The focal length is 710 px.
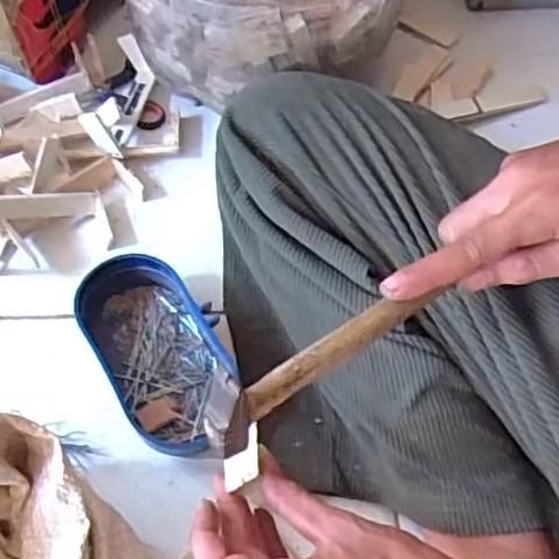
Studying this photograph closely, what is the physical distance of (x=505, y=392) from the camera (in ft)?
1.450

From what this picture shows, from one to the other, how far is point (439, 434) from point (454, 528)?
0.056 meters

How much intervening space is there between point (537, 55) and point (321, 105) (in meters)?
0.318

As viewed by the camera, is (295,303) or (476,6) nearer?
(295,303)

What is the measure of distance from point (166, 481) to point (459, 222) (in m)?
0.272

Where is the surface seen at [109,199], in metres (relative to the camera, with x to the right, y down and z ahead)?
(-0.148, -0.070, 0.605)

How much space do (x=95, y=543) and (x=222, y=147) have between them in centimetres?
27.7

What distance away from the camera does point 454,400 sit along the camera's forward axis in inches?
18.32

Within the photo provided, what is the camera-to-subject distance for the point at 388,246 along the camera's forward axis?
0.468 m

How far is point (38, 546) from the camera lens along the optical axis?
390 mm

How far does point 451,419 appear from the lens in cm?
46.3

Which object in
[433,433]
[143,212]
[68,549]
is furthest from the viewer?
[143,212]

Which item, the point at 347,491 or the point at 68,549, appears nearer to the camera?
the point at 68,549

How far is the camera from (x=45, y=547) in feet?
1.280

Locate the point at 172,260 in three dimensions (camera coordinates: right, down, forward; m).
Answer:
(-0.089, -0.016, 0.582)

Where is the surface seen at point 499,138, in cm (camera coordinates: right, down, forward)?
(19.8, -12.8, 65.5)

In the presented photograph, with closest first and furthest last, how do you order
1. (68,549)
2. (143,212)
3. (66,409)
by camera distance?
(68,549), (66,409), (143,212)

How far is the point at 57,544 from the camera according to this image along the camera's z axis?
383 millimetres

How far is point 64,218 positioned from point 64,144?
75 millimetres

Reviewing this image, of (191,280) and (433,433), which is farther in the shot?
(191,280)

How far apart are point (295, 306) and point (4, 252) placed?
259 millimetres

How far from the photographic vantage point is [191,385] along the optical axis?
53.5cm

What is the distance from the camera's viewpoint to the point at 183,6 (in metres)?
0.527
